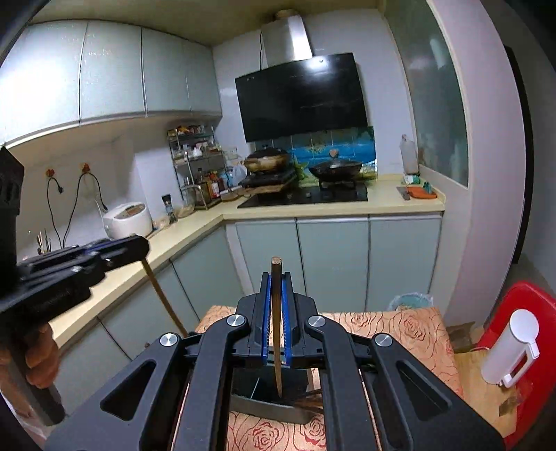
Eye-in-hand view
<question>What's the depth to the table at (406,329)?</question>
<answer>About 39.1 centimetres.</answer>
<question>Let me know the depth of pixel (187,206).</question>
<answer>Somewhere near 132.8 centimetres.</answer>
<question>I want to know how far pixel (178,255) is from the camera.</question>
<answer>I'd say 90.5 centimetres.</answer>
